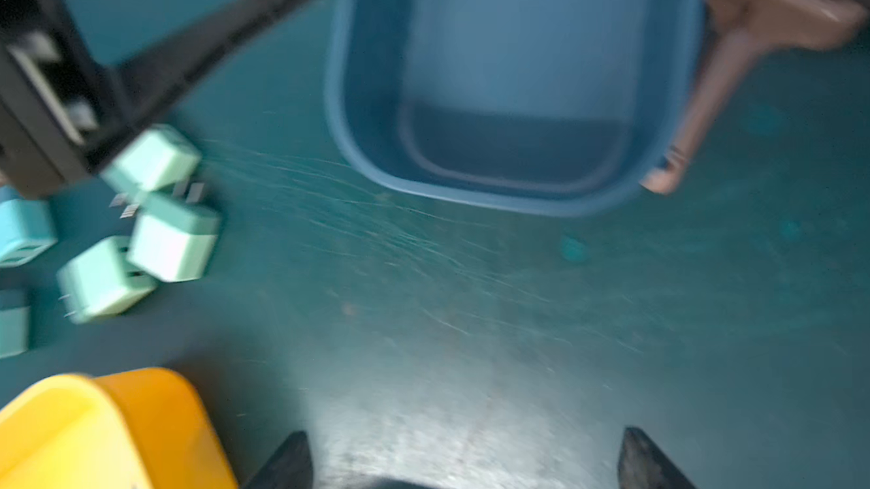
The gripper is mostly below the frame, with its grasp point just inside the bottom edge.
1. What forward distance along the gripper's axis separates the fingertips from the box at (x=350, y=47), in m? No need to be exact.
0.17 m
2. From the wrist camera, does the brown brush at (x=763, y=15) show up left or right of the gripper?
Right
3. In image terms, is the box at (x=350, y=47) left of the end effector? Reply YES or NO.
YES
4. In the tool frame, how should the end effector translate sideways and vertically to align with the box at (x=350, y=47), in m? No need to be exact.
0.06 m left; 0.06 m up
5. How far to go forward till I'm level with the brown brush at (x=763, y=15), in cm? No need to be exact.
19 cm
